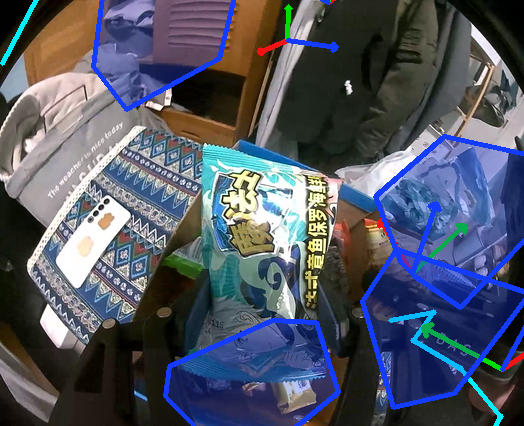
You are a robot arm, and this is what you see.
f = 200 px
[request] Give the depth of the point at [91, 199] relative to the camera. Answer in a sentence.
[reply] The point at [91, 199] sits 26.8cm from the camera.
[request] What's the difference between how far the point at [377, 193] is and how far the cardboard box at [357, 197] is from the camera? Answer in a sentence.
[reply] From the viewpoint, the point at [377, 193] is farther than the cardboard box at [357, 197] by approximately 19.3cm.
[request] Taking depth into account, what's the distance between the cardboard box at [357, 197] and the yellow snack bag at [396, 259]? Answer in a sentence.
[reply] The direct distance between the cardboard box at [357, 197] and the yellow snack bag at [396, 259] works out to 16.1cm.
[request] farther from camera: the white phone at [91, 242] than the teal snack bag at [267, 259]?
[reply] yep
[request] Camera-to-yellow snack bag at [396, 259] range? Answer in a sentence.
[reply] Seen from the camera, the yellow snack bag at [396, 259] lies at a depth of 11.7cm.
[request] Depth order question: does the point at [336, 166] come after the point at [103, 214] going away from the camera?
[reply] yep
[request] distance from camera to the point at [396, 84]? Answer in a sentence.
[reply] The point at [396, 84] lies at roughly 30.7cm from the camera.
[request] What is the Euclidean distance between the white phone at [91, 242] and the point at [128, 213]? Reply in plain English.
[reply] Straight-line distance, the white phone at [91, 242] to the point at [128, 213]: 8.3cm.
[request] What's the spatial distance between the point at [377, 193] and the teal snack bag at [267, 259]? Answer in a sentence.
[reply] The estimated distance from the teal snack bag at [267, 259] to the point at [377, 193] is 46.5cm.
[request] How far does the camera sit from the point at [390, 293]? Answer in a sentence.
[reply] The point at [390, 293] sits 10.7cm from the camera.
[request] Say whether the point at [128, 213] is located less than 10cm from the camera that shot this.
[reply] nope
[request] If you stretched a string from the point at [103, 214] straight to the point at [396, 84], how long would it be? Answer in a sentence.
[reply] From the point at [103, 214] to the point at [396, 84] it is 66.6cm.
